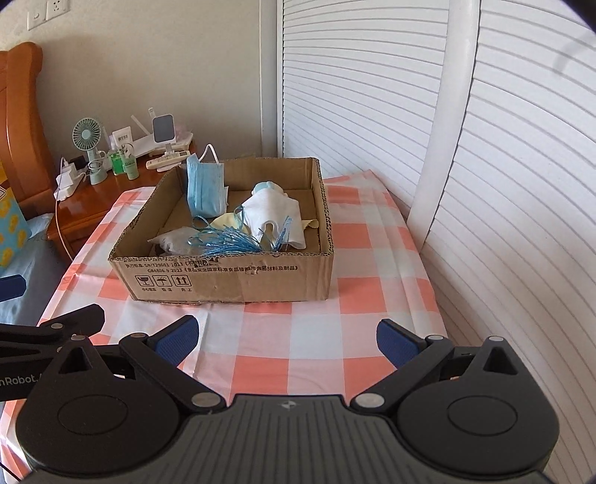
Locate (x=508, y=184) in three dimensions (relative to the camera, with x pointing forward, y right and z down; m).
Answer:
(0.248, 0.262, -0.085)

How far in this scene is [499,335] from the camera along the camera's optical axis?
0.989 feet

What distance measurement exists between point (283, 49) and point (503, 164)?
833mm

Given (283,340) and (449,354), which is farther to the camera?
(283,340)

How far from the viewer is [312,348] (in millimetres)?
280

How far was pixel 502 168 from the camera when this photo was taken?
0.248m

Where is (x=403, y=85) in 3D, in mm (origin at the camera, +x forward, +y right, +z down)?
(389, 199, -299)

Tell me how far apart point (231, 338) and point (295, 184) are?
29.9 centimetres

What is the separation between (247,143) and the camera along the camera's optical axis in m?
1.042

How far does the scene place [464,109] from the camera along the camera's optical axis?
269 mm

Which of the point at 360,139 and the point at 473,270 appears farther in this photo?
the point at 360,139

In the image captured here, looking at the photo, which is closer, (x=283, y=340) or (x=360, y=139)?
(x=283, y=340)

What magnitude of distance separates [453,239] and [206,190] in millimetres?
378

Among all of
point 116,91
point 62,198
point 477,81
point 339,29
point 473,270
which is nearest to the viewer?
point 477,81

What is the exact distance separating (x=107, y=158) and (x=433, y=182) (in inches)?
35.17

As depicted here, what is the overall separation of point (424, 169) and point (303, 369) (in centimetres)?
33.2

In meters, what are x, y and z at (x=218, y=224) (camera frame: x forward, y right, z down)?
(0.384, -0.102, -0.044)

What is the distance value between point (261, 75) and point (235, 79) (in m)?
0.094

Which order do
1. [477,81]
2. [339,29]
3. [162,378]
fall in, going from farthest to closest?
[339,29] > [477,81] > [162,378]

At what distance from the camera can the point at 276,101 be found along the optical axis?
0.937 metres

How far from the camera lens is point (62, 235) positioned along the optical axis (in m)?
0.542

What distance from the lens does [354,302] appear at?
31.9 cm

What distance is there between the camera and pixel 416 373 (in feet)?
0.214
